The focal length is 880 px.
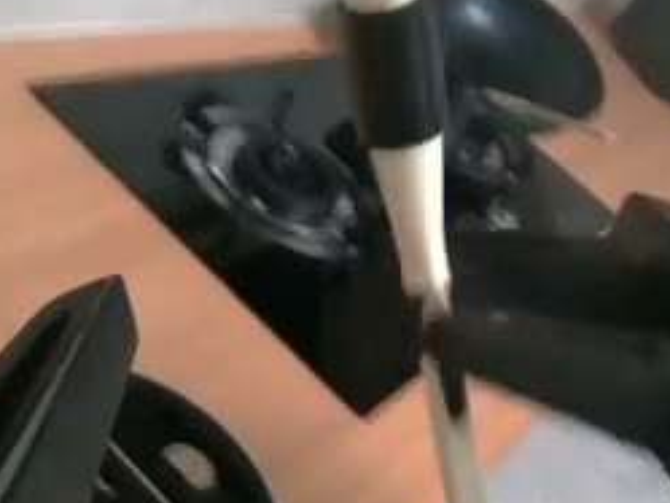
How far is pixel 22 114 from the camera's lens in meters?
0.698

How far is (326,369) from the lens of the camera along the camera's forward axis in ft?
2.162

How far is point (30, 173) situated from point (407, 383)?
0.318 meters

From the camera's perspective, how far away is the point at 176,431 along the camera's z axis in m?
0.340

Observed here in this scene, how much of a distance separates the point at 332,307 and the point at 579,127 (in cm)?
68.8

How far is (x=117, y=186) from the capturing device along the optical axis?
2.245 feet

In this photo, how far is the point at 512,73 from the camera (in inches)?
49.38

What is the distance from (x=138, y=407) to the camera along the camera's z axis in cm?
34.0

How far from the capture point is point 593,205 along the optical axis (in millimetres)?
1129

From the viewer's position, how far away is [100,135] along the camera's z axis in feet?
2.359

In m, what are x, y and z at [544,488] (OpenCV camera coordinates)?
(0.505, 0.569, 2.040)

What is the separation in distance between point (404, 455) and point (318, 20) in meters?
0.609

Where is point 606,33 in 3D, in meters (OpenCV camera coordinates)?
(0.517, -0.412, 1.674)

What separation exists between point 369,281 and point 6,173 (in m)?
0.297

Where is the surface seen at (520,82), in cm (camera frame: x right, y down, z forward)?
(26.6, -24.0, 126.2)

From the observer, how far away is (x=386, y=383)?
0.683m
